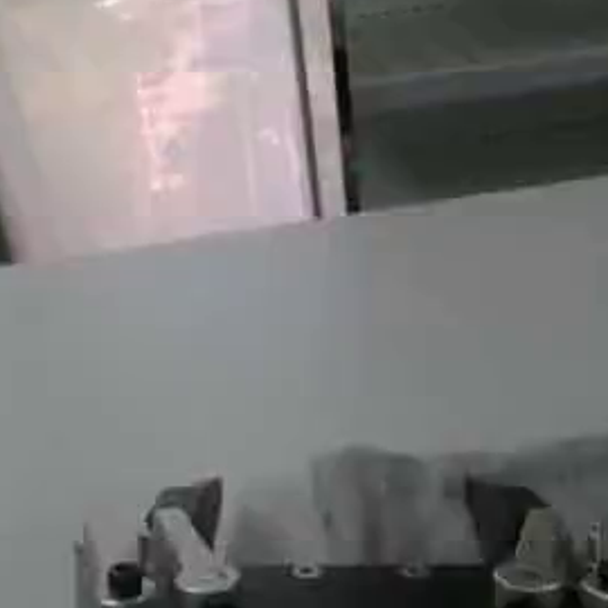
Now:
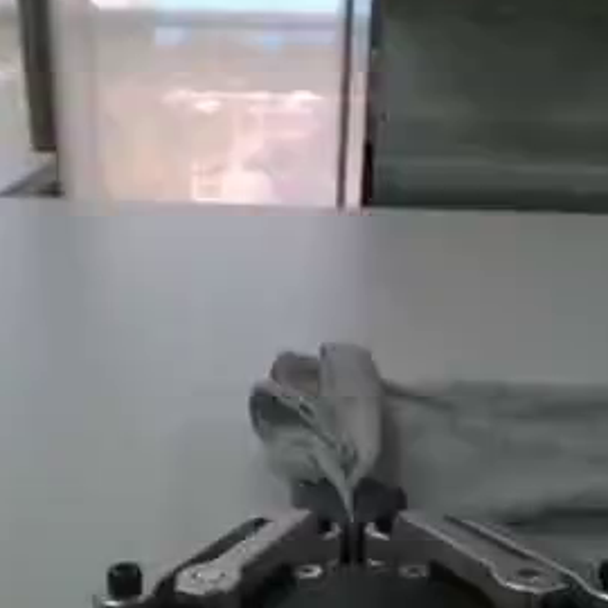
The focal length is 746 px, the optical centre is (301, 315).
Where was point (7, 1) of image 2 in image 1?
out of view
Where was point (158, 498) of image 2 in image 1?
out of view
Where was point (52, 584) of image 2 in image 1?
out of view
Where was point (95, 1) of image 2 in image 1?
out of view
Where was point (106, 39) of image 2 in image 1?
out of view
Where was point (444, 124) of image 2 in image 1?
[416, 14]
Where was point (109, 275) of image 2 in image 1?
out of view
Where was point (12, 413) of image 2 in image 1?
out of view
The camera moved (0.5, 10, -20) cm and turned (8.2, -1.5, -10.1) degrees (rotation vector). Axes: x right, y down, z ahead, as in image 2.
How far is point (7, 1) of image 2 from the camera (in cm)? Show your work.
Same point in image 1: out of view, so can't triangulate
Depth ≈ 165.8 cm
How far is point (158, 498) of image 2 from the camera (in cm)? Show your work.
Same point in image 1: out of view, so can't triangulate
Depth ≈ 24.9 cm
